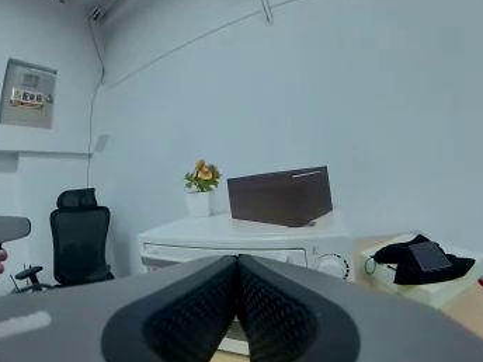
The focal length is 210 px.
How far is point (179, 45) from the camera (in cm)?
146.2
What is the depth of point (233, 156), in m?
1.239
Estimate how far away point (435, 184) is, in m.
0.800
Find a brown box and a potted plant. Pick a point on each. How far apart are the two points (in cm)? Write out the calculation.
Brown box: at (294, 197), depth ≈ 35.4 cm
Potted plant: at (201, 183), depth ≈ 55.5 cm
Difference across the image ≈ 19.7 cm
Depth difference = 55.5 − 35.4 = 20.1 cm
Total distance = √(difference across the image² + depth difference²) = √(19.7² + 20.1²) = 28.1 cm
